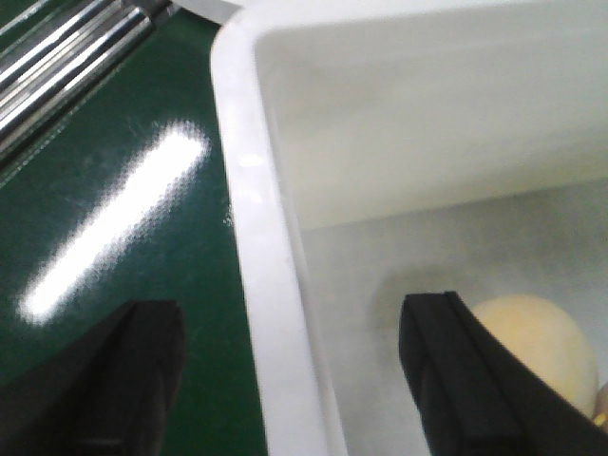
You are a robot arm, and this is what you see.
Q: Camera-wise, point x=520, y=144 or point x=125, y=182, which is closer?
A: Point x=520, y=144.
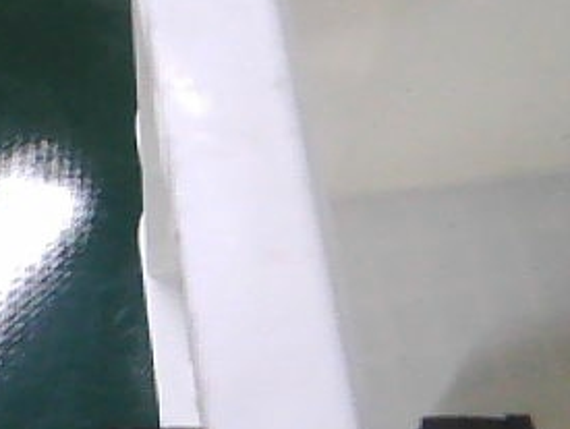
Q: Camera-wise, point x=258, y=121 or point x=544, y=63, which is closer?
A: Point x=258, y=121.
